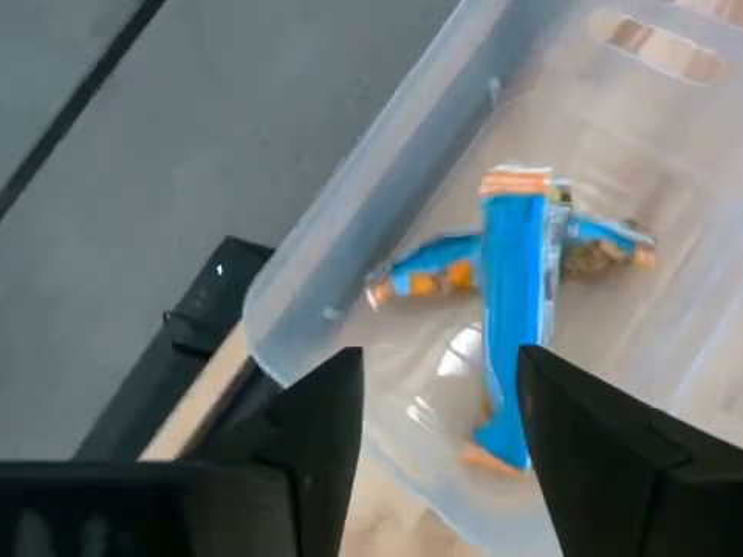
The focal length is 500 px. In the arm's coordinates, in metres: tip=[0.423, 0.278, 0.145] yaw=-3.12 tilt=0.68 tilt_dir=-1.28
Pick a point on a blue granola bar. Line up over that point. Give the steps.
Blue granola bar: pixel (514, 302)
Where the gripper would land: (483, 408)
Error right in the image ≈ 0.017 m
Error up in the image ≈ 0.041 m
Image right, in the arm's axes = (cos(yaw), sin(yaw)) = (cos(-3.12), sin(-3.12)) = (-1.000, -0.022)
Image up, in the arm's axes = (-sin(yaw), cos(yaw)) = (0.022, -1.000)
Move = error right · image right + error up · image up = 0.017 · (-1.000, -0.022) + 0.041 · (0.022, -1.000) = (-0.016, -0.041) m
Target = tip + move = (0.423, 0.278) + (-0.016, -0.041) = (0.407, 0.237) m
Length of the move = √((-0.016)² + (-0.041)²) = 0.044 m
Already lined up (within 0.02 m)? 0.044 ≥ 0.02, so no
